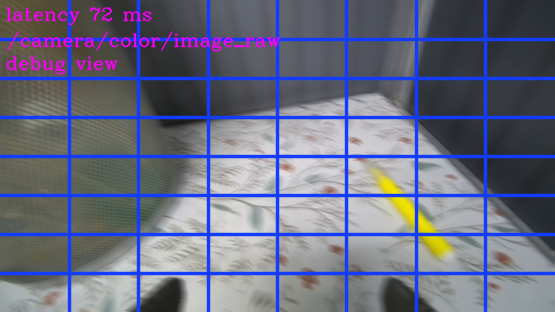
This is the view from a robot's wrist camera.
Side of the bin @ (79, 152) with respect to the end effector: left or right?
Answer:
Left
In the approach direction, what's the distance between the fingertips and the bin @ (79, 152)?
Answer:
4.2 in
